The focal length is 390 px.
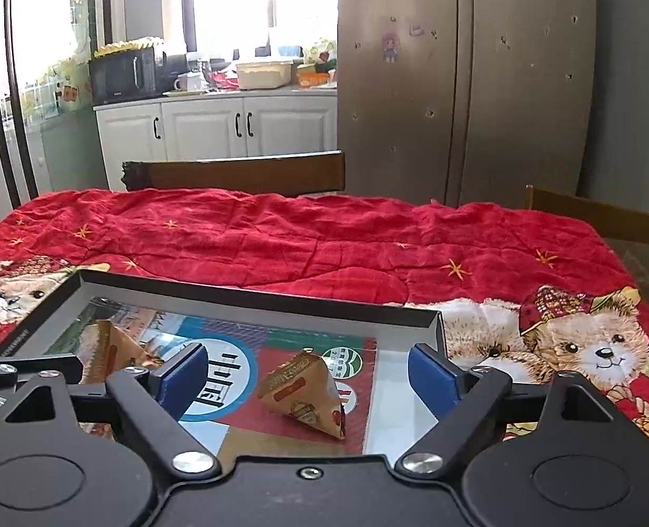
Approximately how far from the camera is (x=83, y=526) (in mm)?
36

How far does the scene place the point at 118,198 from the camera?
55.1 centimetres

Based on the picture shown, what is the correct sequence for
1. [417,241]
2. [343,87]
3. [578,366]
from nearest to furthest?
[578,366], [417,241], [343,87]

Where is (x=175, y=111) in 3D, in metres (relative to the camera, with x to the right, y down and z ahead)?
(-0.726, -0.742, 1.714)

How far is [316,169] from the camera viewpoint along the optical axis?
710 mm

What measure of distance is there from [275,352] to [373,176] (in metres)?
1.15

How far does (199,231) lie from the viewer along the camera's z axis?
1.483ft

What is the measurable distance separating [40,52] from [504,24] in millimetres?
2127

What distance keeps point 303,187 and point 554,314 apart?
1.675 feet

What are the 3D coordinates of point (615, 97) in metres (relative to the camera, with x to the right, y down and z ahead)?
(1.005, -0.556, 0.973)

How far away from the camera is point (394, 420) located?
0.23m

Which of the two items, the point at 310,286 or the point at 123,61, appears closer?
the point at 310,286

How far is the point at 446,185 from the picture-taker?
1309 millimetres

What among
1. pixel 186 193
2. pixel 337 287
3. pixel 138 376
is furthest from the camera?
pixel 186 193

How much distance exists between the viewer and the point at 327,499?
0.162 ft

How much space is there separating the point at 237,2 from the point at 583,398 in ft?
7.82

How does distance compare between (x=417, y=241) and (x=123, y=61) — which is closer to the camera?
(x=417, y=241)

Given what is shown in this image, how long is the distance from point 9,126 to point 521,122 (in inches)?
86.31

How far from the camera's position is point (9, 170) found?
1379mm

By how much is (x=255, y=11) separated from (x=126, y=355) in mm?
2196

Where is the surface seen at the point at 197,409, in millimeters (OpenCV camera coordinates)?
(-84, 97, 238)

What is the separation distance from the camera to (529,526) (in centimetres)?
3.9

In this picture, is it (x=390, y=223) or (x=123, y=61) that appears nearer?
(x=390, y=223)
